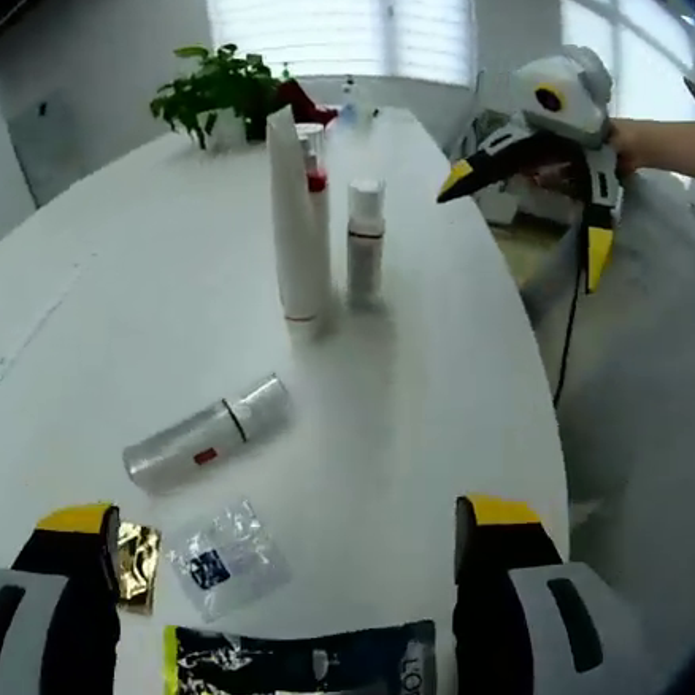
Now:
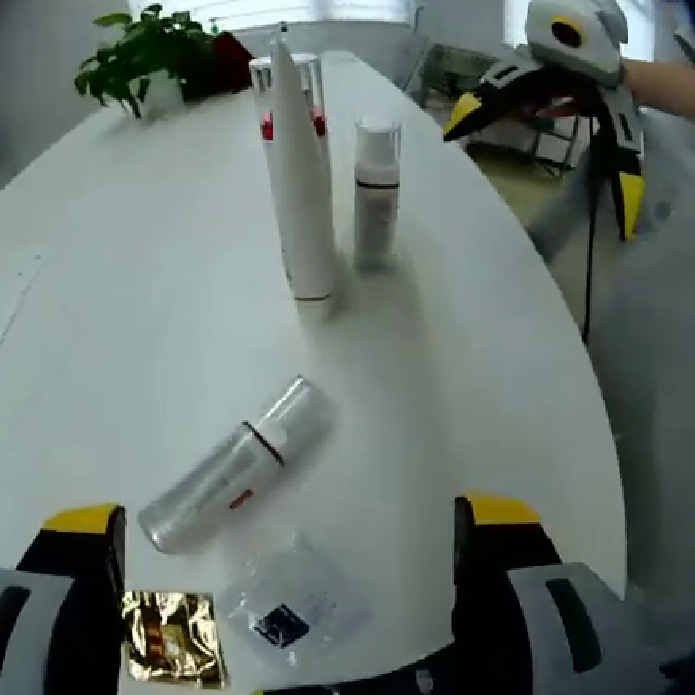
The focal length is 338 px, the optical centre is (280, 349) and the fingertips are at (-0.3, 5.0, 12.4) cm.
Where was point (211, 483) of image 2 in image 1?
[186, 439]
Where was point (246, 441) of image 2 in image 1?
[221, 416]
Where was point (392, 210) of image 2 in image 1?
[376, 257]
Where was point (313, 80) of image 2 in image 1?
[318, 148]
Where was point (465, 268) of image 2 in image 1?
[446, 315]
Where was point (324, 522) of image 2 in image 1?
[269, 494]
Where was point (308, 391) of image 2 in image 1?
[275, 384]
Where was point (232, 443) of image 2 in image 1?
[209, 413]
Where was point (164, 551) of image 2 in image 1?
[137, 484]
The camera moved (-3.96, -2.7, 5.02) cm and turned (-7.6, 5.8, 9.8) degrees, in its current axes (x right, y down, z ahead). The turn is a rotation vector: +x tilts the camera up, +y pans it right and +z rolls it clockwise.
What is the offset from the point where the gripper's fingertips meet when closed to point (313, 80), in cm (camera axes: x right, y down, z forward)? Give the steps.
In image 1: (318, 148)
Lens distortion: too large to triangulate
Depth by eye ≈ 14.6 cm
Right of the camera ≈ 1.9 cm
Down from the camera ≈ -15.3 cm
Offset = (right, down, depth) - fingertips = (1.9, -15.3, 14.6) - (-0.3, 5.0, 12.4) = (2.2, -20.3, 2.2) cm
Would the fingertips close on that exact spot? no
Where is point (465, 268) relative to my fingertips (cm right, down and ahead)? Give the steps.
In image 1: (446, 315)
Lens distortion: too large to triangulate
Depth by eye ≈ 25.1 cm
Right of the camera ≈ 15.9 cm
Down from the camera ≈ -6.9 cm
Offset = (right, down, depth) - fingertips = (15.9, -6.9, 25.1) - (-0.3, 5.0, 12.4) = (16.2, -11.9, 12.7) cm
Would the fingertips close on that exact spot? no
